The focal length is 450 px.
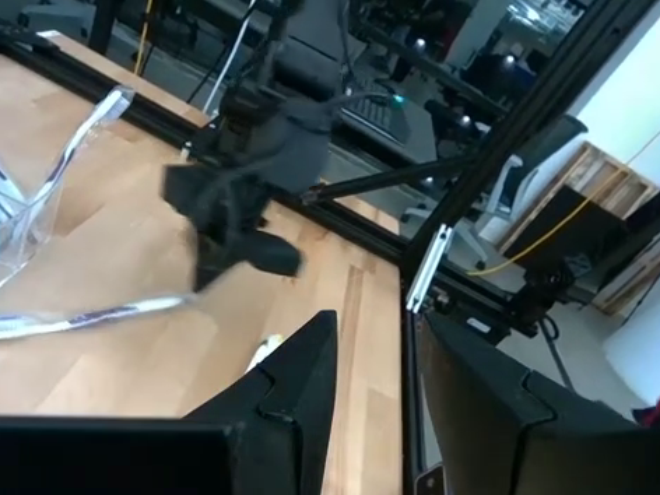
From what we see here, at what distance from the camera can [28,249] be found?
441 millimetres

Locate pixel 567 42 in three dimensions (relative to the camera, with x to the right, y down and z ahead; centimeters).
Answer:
(31.6, -27.3, 59.6)

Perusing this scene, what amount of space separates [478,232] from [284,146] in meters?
3.440

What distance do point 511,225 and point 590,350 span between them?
1.038m

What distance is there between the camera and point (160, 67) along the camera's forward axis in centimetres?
294.0

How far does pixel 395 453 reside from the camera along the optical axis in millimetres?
479

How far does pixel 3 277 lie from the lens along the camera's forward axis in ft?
1.344

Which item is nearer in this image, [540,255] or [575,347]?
[575,347]

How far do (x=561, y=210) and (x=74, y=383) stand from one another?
3449 millimetres

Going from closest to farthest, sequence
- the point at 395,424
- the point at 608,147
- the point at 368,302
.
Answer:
the point at 395,424, the point at 368,302, the point at 608,147

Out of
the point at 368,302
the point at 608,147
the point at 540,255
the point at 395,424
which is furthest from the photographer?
the point at 540,255

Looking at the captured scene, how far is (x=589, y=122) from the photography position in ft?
9.761

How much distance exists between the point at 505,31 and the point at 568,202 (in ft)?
4.474

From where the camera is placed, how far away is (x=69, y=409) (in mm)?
353

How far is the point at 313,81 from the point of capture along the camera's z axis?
1.264 feet

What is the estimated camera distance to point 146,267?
506 mm

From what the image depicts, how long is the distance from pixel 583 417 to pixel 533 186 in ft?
11.816

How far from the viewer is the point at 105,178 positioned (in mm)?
589

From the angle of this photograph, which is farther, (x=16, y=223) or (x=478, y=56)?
(x=478, y=56)

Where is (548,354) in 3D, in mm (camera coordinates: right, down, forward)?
(1319, 645, 2689)

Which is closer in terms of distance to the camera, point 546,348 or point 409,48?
point 546,348

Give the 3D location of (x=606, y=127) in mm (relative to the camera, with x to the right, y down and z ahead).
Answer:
(1821, -788, 2942)

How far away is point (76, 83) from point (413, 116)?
3.216ft
